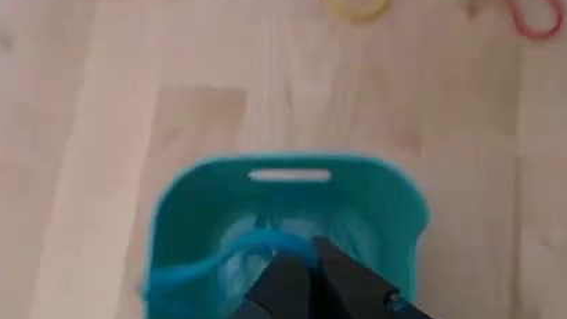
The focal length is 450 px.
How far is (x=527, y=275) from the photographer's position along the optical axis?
21.2 cm

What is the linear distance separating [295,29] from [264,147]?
0.069 metres

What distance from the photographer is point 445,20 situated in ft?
0.817

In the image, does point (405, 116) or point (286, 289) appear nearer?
point (286, 289)

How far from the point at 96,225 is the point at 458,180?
186 millimetres

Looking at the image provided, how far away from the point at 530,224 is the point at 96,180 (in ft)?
0.723

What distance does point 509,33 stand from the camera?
0.805 ft

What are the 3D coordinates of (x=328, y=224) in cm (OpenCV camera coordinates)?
(2.2, 3.2, 21.8)

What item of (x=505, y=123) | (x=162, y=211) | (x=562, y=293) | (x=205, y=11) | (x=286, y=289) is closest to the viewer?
(x=286, y=289)

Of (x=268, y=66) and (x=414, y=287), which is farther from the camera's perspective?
(x=268, y=66)

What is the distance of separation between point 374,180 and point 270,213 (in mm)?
61

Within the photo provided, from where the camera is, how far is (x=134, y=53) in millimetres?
253

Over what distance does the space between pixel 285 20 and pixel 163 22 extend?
6.9 centimetres

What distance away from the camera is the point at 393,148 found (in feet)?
0.759

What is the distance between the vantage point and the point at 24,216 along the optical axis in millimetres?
231

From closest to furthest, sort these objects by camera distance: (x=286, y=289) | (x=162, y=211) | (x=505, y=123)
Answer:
(x=286, y=289) < (x=162, y=211) < (x=505, y=123)

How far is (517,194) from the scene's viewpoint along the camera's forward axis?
0.223 meters

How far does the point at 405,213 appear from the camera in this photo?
17.5 centimetres

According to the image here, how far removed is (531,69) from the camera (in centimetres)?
23.9

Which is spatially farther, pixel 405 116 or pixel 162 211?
pixel 405 116

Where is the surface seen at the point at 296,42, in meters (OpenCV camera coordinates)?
(0.007, -0.064, 0.250)

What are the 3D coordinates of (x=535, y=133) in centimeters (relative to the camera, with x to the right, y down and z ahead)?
(12.7, -1.3, 23.0)

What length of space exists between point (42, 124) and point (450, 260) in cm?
22.6
